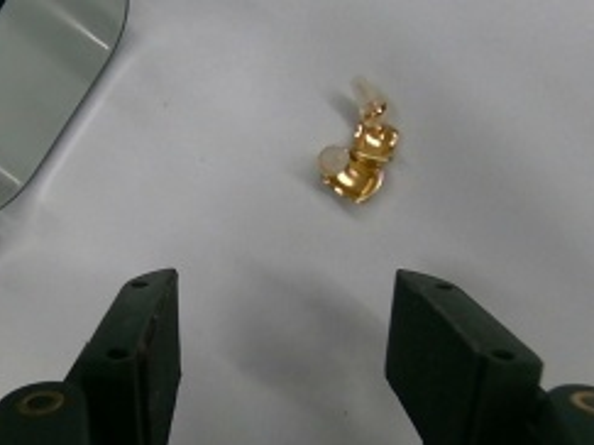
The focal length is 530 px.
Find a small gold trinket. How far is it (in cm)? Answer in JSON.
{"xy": [350, 165], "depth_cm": 11.8}
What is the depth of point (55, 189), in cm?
12.7
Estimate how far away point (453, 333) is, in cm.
7.7
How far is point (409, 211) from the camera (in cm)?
12.2
